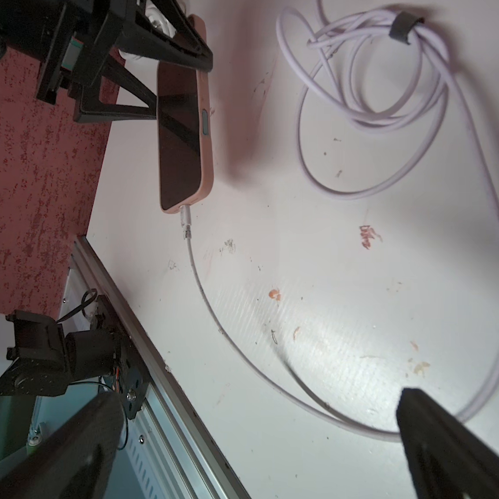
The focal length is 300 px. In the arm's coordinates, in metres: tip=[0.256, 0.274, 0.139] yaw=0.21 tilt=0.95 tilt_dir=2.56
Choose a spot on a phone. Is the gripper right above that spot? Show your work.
Phone: pixel (181, 140)
Where the gripper would land: (399, 352)
Gap right in the image ≈ -0.135 m
Gap up in the image ≈ 0.148 m
Image right, in the arm's axes = (cos(yaw), sin(yaw)) = (cos(0.21), sin(0.21)) = (0.978, 0.208)
Image up, in the arm's axes = (-sin(yaw), cos(yaw)) = (-0.208, 0.978)
Move = gap right × image right + gap up × image up = -0.135 × (0.978, 0.208) + 0.148 × (-0.208, 0.978) = (-0.163, 0.117) m
New position = tip + move = (0.256, 0.274) + (-0.163, 0.117) = (0.093, 0.391) m
Distance to move = √((-0.163)² + 0.117²) = 0.201 m
Lined up (within 0.02 m)? 0.201 ≥ 0.02, so no
